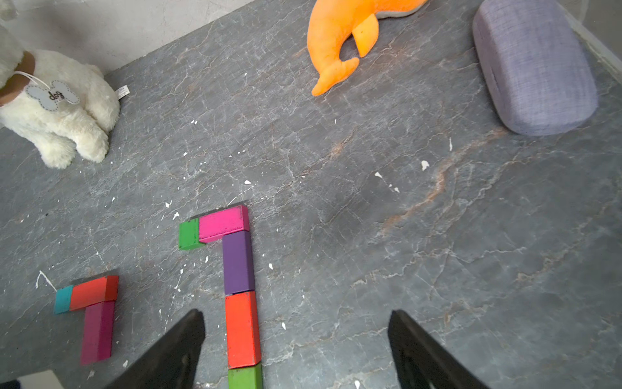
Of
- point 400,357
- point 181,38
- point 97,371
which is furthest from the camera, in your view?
point 181,38

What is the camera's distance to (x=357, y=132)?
0.857 ft

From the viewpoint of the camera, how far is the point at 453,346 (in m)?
0.18

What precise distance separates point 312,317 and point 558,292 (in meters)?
0.20

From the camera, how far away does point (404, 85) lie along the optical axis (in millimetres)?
262

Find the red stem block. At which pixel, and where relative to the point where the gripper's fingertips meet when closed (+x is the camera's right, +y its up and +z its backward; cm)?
[242, 328], offset (-5.7, -7.3, -12.1)

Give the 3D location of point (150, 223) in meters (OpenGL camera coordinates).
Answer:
(-0.210, -0.037, -0.306)

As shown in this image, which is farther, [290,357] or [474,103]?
[474,103]

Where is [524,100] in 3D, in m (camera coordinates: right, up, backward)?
(0.198, 0.077, -0.192)

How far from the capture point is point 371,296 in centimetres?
20.8

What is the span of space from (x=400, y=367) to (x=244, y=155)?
26.6 cm

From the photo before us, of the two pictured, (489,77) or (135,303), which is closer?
(489,77)

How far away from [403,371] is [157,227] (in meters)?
0.32

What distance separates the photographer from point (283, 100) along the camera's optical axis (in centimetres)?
30.6

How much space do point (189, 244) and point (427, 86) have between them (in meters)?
0.33

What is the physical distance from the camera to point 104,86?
1.282 ft

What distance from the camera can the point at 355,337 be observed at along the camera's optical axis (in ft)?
0.66

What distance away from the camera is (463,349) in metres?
0.18
